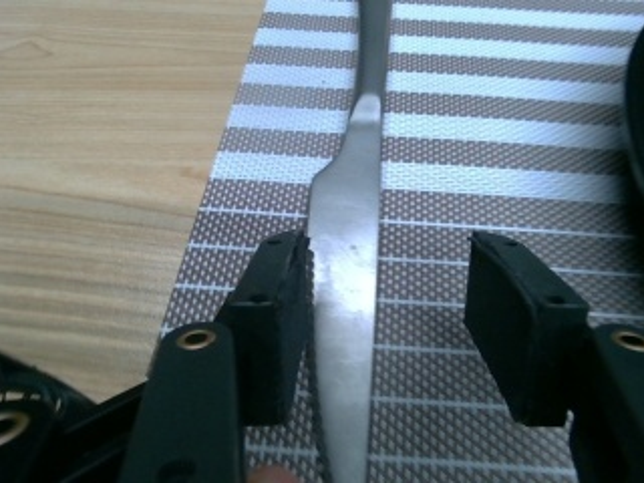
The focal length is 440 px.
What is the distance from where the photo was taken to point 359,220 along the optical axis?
0.128m

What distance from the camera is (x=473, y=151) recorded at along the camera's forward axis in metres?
0.141

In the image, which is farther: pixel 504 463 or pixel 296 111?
pixel 296 111

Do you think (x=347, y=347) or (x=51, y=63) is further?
(x=51, y=63)

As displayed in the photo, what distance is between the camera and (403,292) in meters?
0.116

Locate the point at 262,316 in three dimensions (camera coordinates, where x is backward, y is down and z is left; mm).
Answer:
(-71, 12, 9)

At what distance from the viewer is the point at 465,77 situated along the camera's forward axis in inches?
6.29

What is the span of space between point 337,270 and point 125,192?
7.2cm

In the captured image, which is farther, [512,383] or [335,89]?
[335,89]

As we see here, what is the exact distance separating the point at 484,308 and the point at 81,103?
0.155m

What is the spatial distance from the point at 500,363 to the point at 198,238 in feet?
0.289

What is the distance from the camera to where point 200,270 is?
0.123 meters

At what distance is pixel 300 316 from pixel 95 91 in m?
0.130

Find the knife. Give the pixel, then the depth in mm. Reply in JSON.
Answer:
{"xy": [347, 232], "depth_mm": 126}

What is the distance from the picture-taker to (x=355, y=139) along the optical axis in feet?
0.473

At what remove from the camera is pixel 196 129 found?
0.152 metres

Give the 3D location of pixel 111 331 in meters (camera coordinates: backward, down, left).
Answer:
(-0.116, 0.023, 0.054)

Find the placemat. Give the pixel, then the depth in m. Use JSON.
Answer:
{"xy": [524, 129], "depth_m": 0.145}

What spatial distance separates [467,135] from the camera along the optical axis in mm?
145
